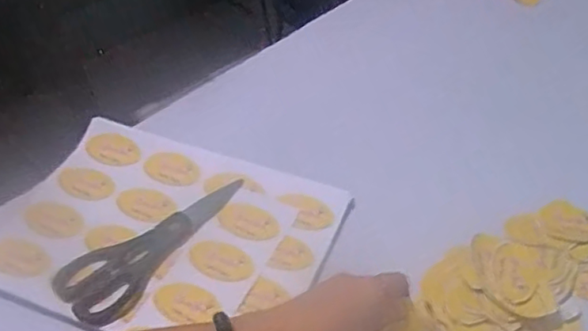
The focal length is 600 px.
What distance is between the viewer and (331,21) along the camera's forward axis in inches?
32.59

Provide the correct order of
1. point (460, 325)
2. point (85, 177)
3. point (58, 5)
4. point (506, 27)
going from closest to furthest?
1. point (460, 325)
2. point (85, 177)
3. point (506, 27)
4. point (58, 5)

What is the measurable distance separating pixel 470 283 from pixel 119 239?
1.028 feet

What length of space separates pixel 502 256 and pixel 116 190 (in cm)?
37.5

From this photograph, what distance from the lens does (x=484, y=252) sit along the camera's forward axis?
1.658 ft

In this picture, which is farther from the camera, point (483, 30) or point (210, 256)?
point (483, 30)

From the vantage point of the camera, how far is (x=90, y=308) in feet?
1.655

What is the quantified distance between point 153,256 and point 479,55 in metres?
0.545

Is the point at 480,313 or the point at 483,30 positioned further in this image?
the point at 483,30

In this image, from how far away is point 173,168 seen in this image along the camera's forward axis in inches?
24.30

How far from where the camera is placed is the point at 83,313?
0.504 m

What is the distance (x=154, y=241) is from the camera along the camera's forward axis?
0.550m

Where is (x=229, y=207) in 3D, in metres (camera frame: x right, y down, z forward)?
(-0.063, 0.041, 0.578)

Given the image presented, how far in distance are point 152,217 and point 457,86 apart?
507 millimetres

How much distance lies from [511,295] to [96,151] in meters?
0.432

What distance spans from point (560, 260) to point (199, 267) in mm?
321

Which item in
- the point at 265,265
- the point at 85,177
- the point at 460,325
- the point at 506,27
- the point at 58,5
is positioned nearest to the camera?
the point at 460,325

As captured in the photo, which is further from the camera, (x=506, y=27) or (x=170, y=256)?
(x=506, y=27)

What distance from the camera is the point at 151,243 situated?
1.799 ft

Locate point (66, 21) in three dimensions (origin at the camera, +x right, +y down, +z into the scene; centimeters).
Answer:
(-61.3, -38.8, 161.9)

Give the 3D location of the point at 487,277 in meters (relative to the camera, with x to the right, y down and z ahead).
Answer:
(0.160, 0.093, 0.490)

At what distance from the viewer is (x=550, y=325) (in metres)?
0.484

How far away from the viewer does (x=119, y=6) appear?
5.456 feet
